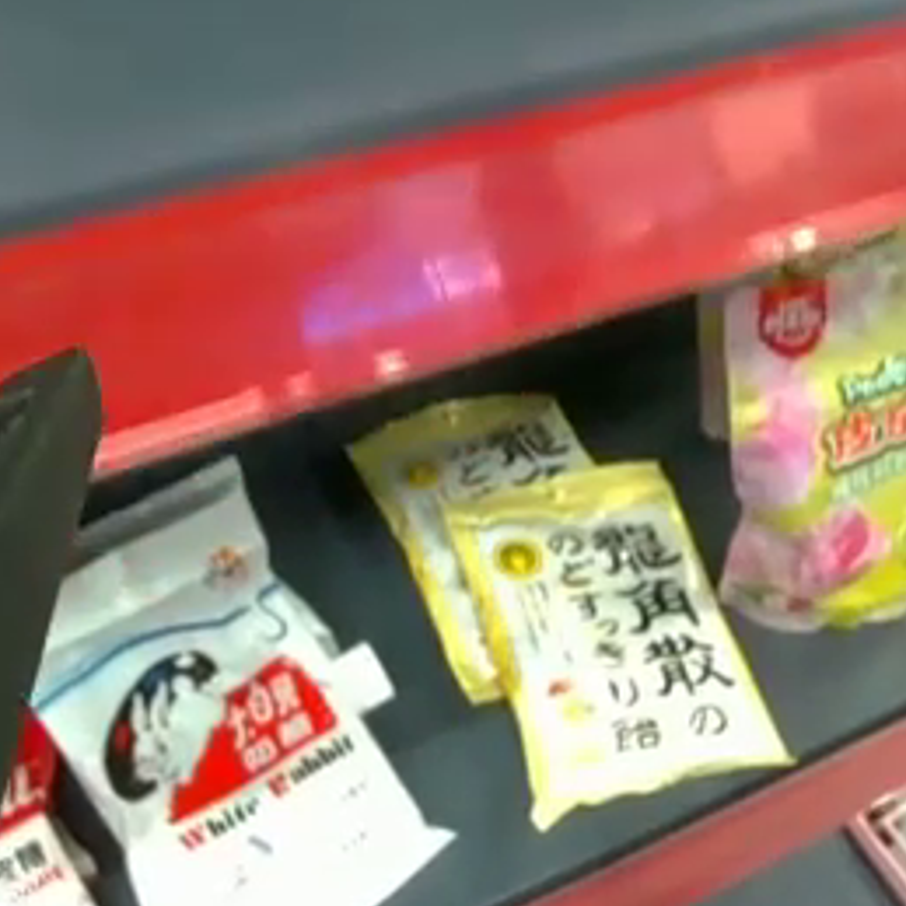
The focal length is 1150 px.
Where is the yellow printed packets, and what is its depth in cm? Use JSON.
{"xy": [624, 655], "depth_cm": 58.0}
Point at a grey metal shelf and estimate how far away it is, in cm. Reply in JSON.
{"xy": [397, 8], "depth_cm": 22.4}
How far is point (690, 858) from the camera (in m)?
0.562
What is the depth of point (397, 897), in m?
0.520
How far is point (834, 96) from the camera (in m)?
0.227
